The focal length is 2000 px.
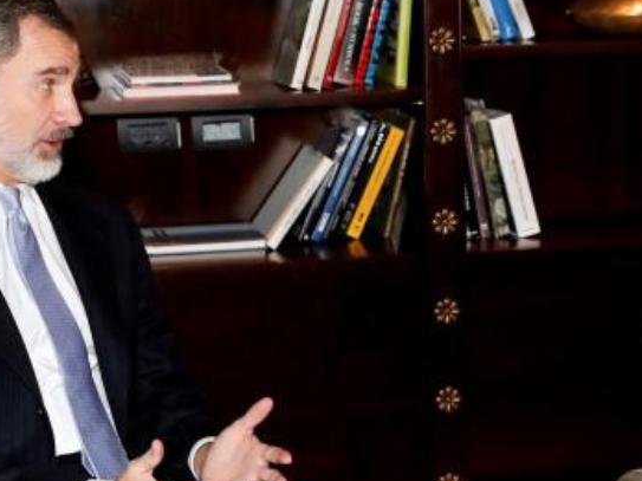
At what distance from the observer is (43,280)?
292 centimetres

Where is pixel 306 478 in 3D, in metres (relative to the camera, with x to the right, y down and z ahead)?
(-0.03, 0.51, 4.33)

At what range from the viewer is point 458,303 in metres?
4.28

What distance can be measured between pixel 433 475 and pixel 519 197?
64 centimetres

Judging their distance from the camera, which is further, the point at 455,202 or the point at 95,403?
the point at 455,202

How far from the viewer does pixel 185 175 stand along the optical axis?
15.0 feet

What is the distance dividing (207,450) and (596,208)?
6.66ft

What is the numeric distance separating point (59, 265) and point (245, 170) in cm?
161

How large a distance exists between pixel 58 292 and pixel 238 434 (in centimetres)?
39

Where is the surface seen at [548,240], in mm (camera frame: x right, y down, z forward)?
(499, 0, 4390)

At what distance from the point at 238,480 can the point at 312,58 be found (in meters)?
1.70

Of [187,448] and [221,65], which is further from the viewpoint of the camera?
[221,65]

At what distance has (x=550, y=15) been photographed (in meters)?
4.60

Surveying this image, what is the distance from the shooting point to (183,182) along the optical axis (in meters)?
4.57

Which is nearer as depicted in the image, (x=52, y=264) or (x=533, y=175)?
(x=52, y=264)

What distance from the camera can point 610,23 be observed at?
4.36 meters

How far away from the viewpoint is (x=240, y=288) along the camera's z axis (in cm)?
424

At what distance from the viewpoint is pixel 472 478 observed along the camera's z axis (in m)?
4.44

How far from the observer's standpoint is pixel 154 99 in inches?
164

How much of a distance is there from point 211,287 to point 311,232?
0.29m

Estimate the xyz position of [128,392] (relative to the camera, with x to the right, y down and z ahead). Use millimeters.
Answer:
(-285, 226, 2987)
